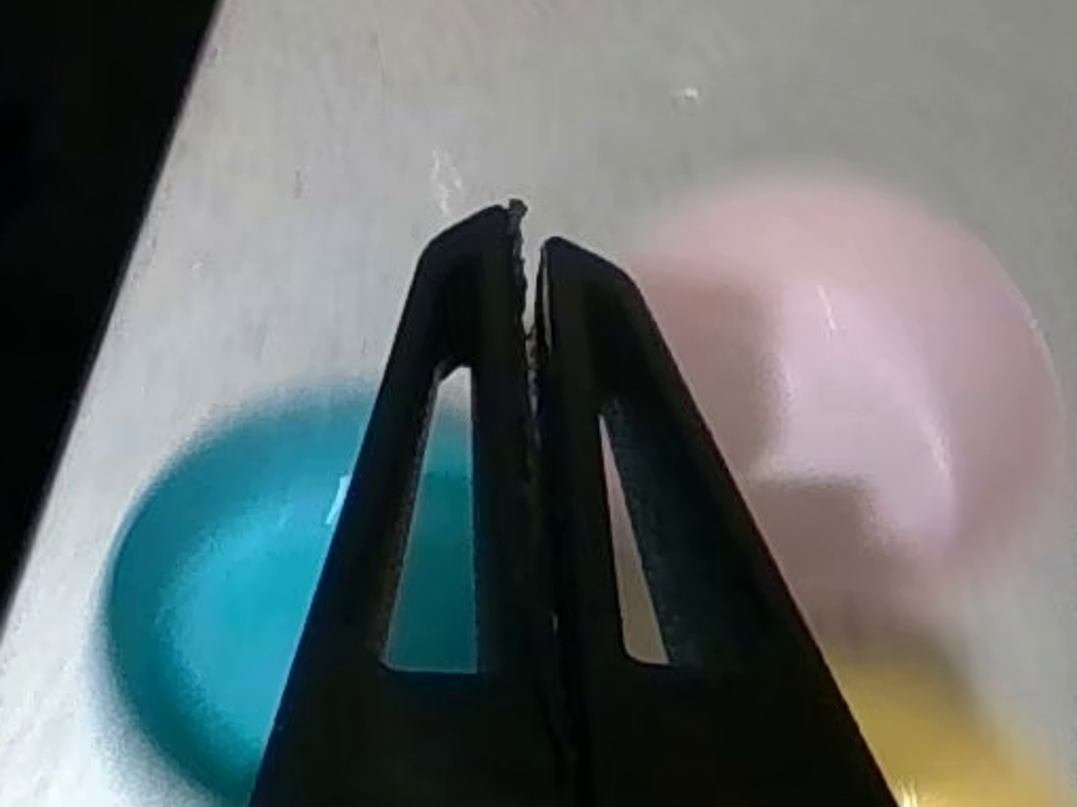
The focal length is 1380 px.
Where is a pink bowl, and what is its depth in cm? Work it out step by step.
Location: (833, 298)
Edge pixels: (773, 179), (971, 569)
Size in the image = √((971 − 773)² + (569 − 179)²) = 437 px
Physical size ≈ 12.1 cm
Distance = focal length × physical size ÷ size in the image = 1380 × 12.1 ÷ 437 = 38.2 cm
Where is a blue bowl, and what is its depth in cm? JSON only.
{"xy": [222, 548], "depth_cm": 35.3}
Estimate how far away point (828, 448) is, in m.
0.378
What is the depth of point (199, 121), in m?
0.429
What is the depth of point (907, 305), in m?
0.388
